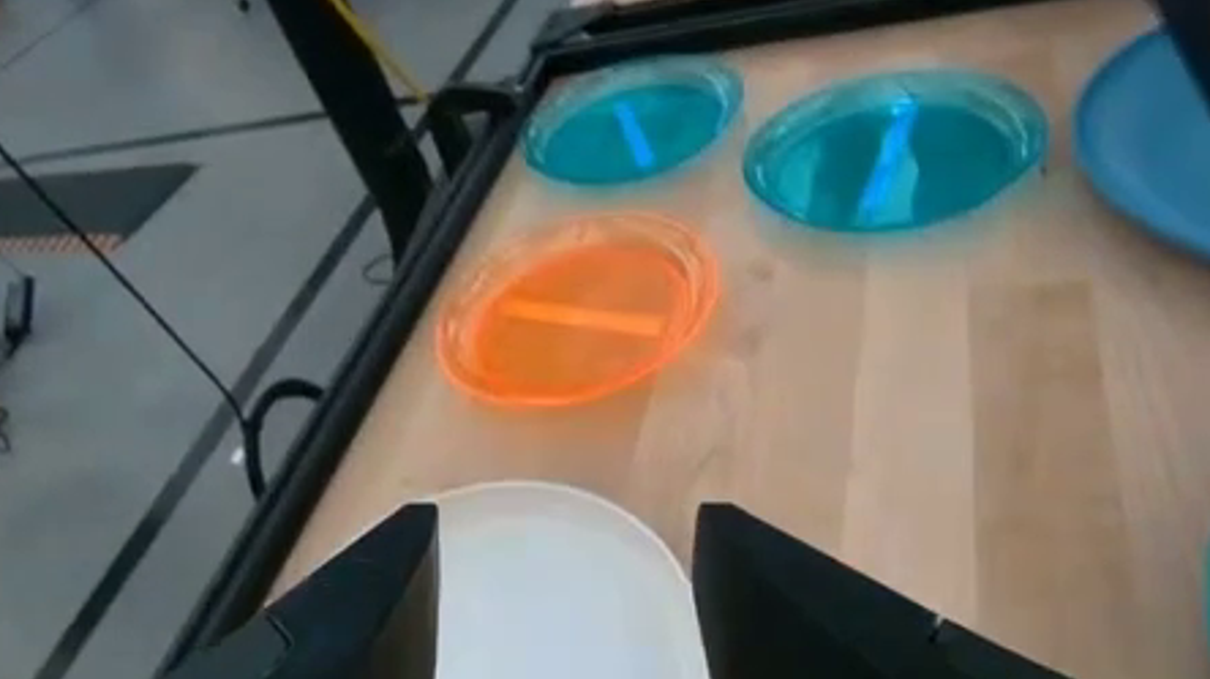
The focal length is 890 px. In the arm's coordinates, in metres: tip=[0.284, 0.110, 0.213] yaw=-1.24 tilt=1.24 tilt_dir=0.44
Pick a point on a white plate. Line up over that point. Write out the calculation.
White plate: at (549, 642)
Spot straight below the gripper: below the picture
Gap right in the picture ≈ -0.056 m
Gap up in the picture ≈ 0.141 m
Picture right, in the arm's axes = (cos(yaw), sin(yaw)) = (cos(-1.24), sin(-1.24)) = (0.325, -0.946)
Picture up, in the arm's axes = (-sin(yaw), cos(yaw)) = (0.946, 0.325)
Move = gap right × picture right + gap up × picture up = -0.056 × (0.325, -0.946) + 0.141 × (0.946, 0.325) = (0.115, 0.099) m
New position = tip + move = (0.284, 0.110) + (0.115, 0.099) = (0.399, 0.209) m
Distance to move = √(0.115² + 0.099²) = 0.152 m
Lined up already (within 0.02 m)? 0.152 ≥ 0.02, so no
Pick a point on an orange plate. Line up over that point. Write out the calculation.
Orange plate: at (581, 314)
Spot straight below the gripper: below the picture
Gap right in the picture ≈ -0.023 m
Gap up in the picture ≈ 0.341 m
Picture right, in the arm's axes = (cos(yaw), sin(yaw)) = (cos(-1.24), sin(-1.24)) = (0.325, -0.946)
Picture up, in the arm's axes = (-sin(yaw), cos(yaw)) = (0.946, 0.325)
Move = gap right × picture right + gap up × picture up = -0.023 × (0.325, -0.946) + 0.341 × (0.946, 0.325) = (0.315, 0.133) m
New position = tip + move = (0.284, 0.110) + (0.315, 0.133) = (0.599, 0.243) m
Distance to move = √(0.315² + 0.133²) = 0.342 m
Lined up already (within 0.02 m)? 0.342 ≥ 0.02, so no
